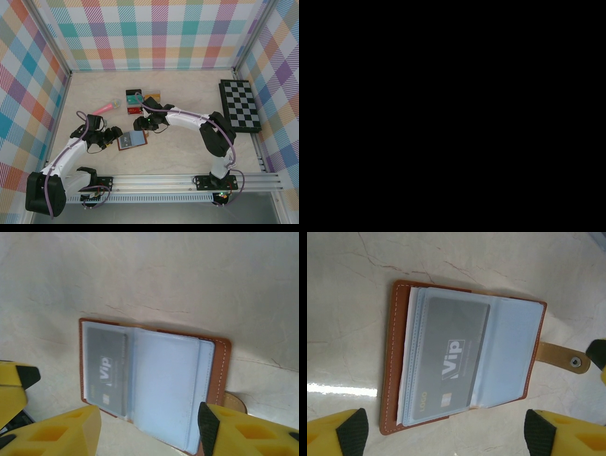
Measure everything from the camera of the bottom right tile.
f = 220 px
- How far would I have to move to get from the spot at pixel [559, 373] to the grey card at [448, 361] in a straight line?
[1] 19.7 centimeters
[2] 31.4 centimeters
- [1]
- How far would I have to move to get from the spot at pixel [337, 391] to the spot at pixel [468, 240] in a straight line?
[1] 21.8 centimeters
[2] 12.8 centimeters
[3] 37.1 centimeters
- [2]
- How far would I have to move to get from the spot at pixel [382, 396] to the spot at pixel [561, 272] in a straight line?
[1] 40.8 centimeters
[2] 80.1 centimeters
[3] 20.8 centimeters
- [3]
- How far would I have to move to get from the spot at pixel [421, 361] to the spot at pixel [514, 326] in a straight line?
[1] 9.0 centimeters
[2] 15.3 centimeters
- [1]
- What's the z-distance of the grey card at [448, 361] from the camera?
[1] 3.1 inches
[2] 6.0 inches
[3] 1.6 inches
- [2]
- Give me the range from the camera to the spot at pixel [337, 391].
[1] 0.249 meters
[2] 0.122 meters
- [2]
